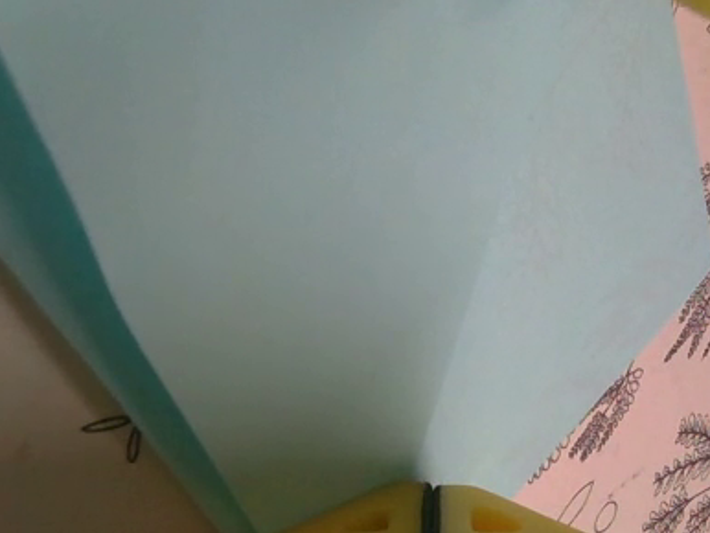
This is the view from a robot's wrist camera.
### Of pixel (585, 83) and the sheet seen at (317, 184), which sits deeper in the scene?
pixel (585, 83)

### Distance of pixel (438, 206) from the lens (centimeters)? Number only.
8.6

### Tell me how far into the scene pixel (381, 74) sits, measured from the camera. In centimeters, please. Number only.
7.7

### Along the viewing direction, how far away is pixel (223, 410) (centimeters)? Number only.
7.4

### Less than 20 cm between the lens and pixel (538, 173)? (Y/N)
Y

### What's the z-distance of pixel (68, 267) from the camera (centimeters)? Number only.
6.3

